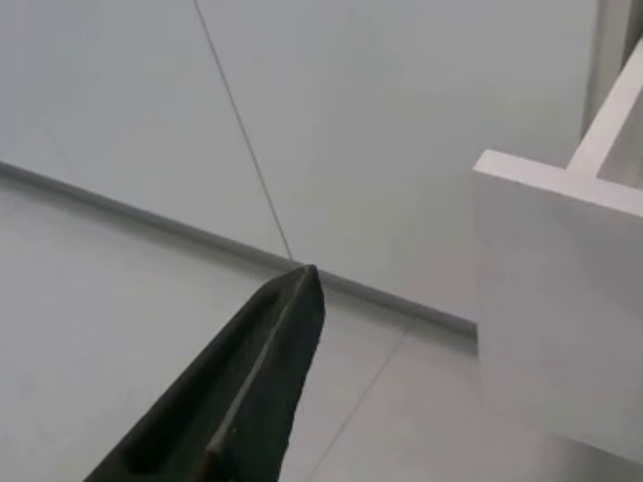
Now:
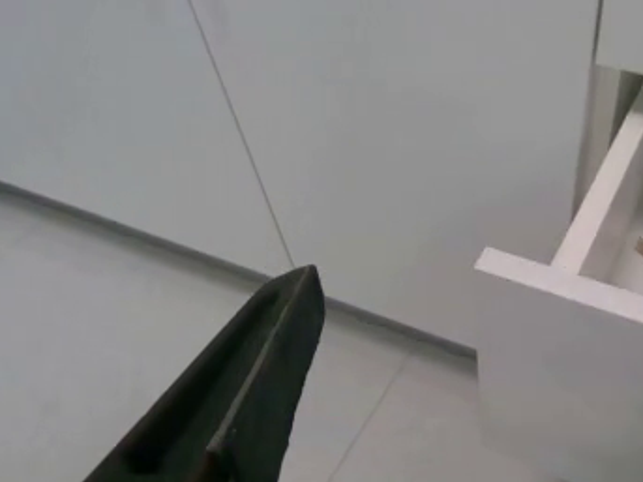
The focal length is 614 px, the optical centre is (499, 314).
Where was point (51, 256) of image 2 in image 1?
[35, 234]
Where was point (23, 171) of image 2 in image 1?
[4, 143]
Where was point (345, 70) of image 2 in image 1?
[335, 5]
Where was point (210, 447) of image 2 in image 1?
on the gripper
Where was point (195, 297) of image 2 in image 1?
[187, 276]
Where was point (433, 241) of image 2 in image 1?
[430, 200]
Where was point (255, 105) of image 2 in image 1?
[241, 53]
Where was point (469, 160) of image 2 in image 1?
[468, 104]
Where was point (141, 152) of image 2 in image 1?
[124, 114]
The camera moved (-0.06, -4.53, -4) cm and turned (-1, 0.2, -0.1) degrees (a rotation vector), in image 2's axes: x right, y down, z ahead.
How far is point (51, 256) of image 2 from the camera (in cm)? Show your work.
In image 1: (35, 234)
Lens distortion: small
Corrected for the turn = (35, 234) rotated by (1, -0.2, 0.1) degrees = (31, 222)
Shift in y = 222 - 256 = -34 px
Pixels from centre = 222 - 314 = -92 px
Depth = (focal length * move down - pixels from centre * move ahead) / shift = (614 * (-4.53) - (-92) * (-4)) / (-34) = (-2781.42 - 368) / (-34) = -3149.42 / (-34) = 92.6 cm
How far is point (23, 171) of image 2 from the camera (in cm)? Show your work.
In image 1: (4, 143)
Lens distortion: small
Corrected for the turn = (4, 143) rotated by (1, -0.2, 0.1) degrees = (-2, 130)
Shift in y = 130 - 171 = -41 px
Pixels from centre = 130 - 314 = -184 px
Depth = (focal length * move down - pixels from centre * move ahead) / shift = (614 * (-4.53) - (-184) * (-4)) / (-41) = (-2781.42 - 736) / (-41) = -3517.42 / (-41) = 85.8 cm
